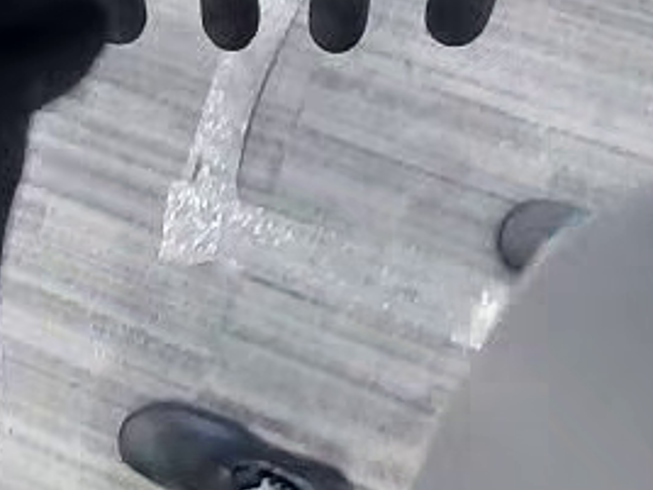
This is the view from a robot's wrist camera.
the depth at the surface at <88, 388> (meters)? 0.655
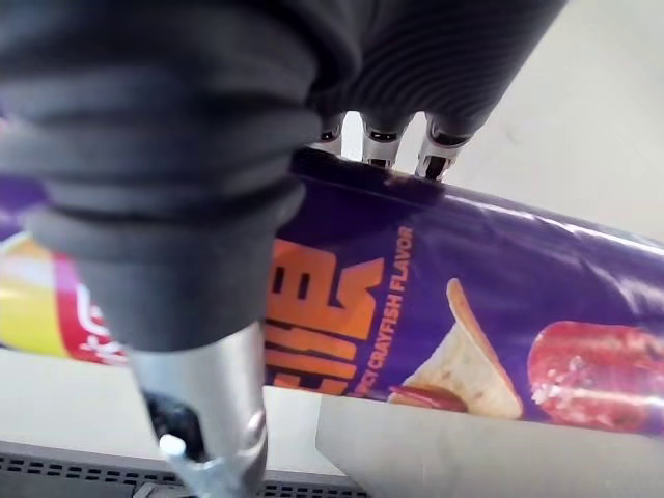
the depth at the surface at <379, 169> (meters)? 0.096
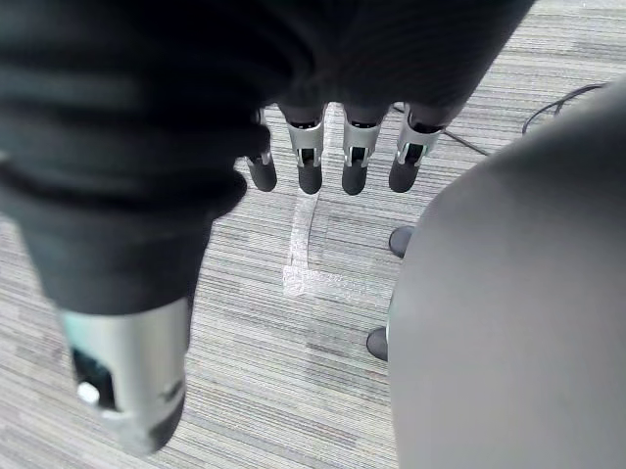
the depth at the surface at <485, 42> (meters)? 0.069
